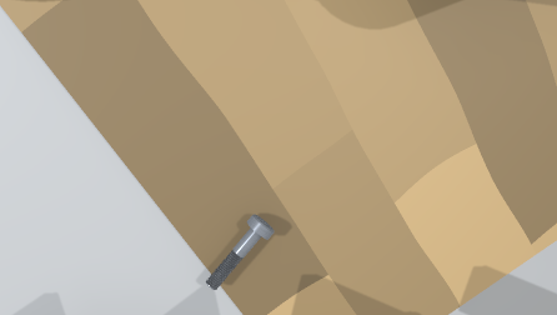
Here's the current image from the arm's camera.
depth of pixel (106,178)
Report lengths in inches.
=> 7.2 inches
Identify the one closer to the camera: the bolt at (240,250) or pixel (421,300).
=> The bolt at (240,250)
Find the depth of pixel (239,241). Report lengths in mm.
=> 191 millimetres
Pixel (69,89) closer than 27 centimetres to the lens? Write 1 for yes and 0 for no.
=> 1
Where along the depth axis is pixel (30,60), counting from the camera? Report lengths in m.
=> 0.171 metres
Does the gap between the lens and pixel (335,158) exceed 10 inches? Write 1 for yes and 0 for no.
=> 0
